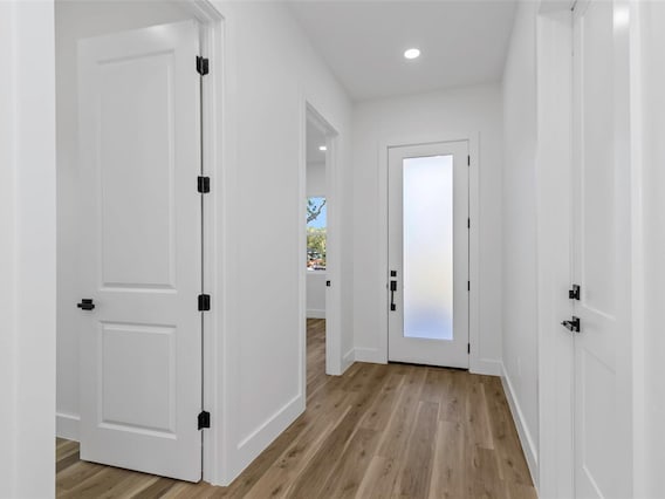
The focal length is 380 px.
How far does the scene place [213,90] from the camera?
1.97 m

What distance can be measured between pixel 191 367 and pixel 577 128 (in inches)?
85.6

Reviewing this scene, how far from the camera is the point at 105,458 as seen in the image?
216 centimetres

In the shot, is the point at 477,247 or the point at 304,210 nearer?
the point at 304,210

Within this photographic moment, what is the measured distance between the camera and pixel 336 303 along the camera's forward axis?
3832mm

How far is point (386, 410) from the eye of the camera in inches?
116

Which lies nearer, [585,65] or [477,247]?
[585,65]

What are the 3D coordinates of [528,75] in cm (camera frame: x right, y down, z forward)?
(109, -97, 212)

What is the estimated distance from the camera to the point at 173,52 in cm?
201

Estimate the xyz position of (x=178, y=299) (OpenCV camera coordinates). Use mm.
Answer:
(-807, 261, 2007)

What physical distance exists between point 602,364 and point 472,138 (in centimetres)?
294

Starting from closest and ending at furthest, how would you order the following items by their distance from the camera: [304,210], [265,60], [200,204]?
[200,204]
[265,60]
[304,210]

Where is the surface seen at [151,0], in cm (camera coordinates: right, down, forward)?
(-109, -151, 232)

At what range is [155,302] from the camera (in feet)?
6.73

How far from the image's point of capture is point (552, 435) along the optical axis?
5.84ft

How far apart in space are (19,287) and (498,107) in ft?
13.3

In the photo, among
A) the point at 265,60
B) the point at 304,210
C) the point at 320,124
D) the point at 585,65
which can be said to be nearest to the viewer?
the point at 585,65

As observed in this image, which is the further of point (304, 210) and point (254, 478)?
point (304, 210)

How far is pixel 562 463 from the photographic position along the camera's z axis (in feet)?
5.77

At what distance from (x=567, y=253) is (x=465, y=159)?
7.67 ft

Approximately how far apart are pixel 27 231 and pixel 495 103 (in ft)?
13.1

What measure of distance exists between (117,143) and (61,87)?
2.86 feet

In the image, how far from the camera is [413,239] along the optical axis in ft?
13.5
